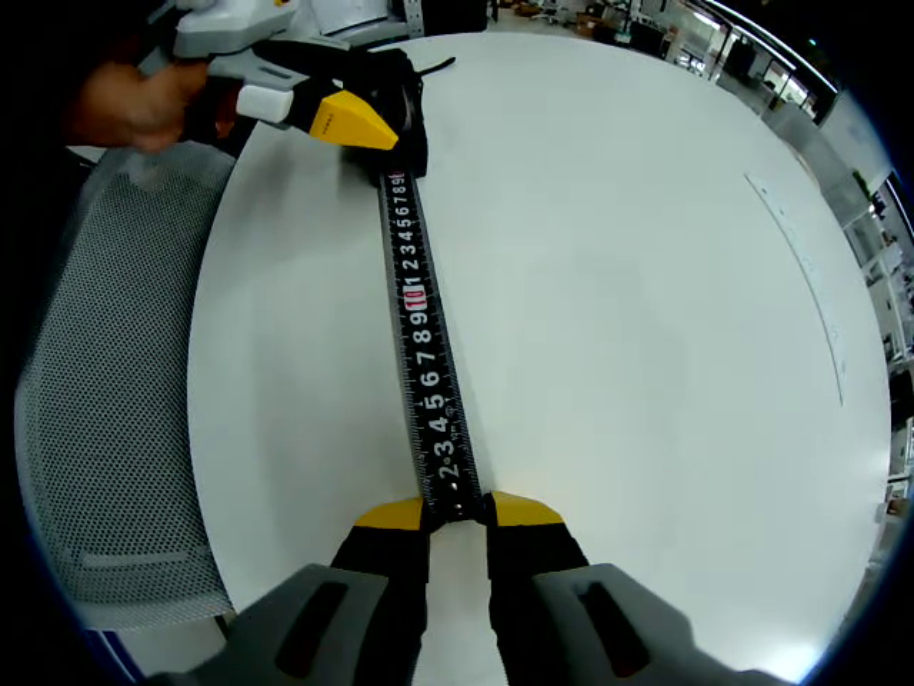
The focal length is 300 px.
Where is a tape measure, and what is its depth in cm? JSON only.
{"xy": [436, 418], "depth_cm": 12.0}
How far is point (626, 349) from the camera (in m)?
0.142
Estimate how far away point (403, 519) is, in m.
0.086
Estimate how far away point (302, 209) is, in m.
0.177
